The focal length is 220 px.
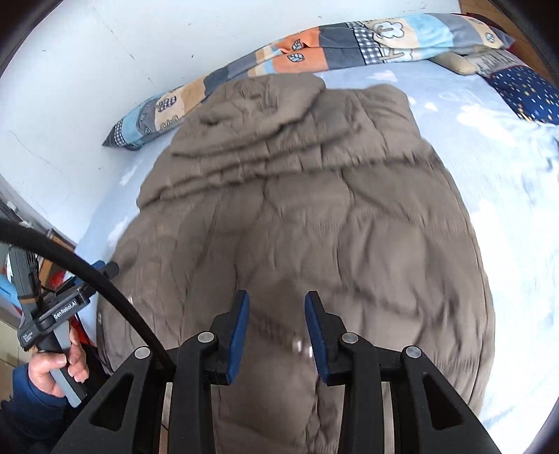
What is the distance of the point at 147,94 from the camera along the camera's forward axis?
0.949 metres

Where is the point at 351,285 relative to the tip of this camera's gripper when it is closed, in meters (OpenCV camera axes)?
(0.053, -0.004, 0.015)

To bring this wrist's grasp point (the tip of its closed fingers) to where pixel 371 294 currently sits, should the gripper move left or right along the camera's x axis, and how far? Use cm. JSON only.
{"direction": "right", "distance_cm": 6.5}

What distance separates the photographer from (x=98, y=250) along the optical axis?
1.545 ft

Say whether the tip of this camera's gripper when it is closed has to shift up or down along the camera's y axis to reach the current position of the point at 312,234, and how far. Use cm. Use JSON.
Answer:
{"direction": "up", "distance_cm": 4.1}

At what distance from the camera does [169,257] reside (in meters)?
0.245

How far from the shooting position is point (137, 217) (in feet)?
1.134

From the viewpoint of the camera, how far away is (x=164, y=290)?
22.0 cm

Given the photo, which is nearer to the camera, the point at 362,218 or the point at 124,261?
the point at 362,218

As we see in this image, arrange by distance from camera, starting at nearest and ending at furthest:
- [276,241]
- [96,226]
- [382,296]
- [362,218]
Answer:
1. [382,296]
2. [362,218]
3. [276,241]
4. [96,226]

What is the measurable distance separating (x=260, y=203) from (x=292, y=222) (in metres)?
0.053

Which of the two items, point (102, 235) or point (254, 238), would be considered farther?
point (102, 235)

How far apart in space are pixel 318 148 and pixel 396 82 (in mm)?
395

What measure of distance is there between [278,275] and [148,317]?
173 mm

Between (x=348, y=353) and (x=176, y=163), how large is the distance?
13.45 inches

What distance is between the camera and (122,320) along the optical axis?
0.239 meters

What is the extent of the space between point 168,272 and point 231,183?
140mm

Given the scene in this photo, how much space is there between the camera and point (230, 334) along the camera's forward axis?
0.079 meters

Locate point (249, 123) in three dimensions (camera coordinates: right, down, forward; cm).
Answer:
(-3.2, -14.6, 24.0)

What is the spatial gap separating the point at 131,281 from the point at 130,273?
0.050ft

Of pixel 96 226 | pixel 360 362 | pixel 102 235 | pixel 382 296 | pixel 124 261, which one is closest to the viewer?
pixel 360 362

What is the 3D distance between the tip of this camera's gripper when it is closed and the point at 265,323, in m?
0.046

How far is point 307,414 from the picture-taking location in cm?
11.9

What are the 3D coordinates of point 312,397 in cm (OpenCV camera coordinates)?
(2.7, 11.4, 12.2)

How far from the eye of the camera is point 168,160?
335mm

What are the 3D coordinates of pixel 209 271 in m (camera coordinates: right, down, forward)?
(-0.068, 0.033, 0.211)

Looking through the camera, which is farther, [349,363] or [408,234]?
[408,234]
